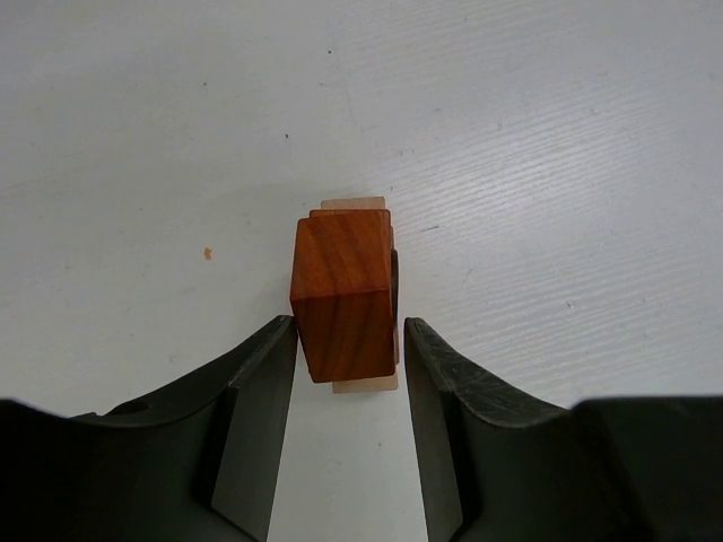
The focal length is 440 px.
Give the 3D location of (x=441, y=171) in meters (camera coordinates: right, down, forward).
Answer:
(0.040, -0.056, 0.234)

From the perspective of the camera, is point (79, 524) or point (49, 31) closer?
point (79, 524)

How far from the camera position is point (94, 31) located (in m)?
0.245

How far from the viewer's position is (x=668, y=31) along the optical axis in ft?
0.778

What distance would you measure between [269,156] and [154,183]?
64mm

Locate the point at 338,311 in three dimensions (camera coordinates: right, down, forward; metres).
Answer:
(-0.008, 0.010, 0.133)

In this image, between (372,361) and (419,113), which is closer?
(372,361)

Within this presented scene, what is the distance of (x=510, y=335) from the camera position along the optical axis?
0.227 meters

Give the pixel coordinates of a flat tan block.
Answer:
(364, 384)

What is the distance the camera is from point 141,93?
0.242m

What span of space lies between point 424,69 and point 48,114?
20.9 centimetres

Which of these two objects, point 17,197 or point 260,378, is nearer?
point 260,378

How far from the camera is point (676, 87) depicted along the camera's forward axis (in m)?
0.235

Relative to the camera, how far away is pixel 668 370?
22.4 cm

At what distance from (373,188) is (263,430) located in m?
0.156

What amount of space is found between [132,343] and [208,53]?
16.3cm

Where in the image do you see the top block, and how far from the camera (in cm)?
(342, 288), 13.1 cm

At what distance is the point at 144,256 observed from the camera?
0.770 ft

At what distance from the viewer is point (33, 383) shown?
0.759ft
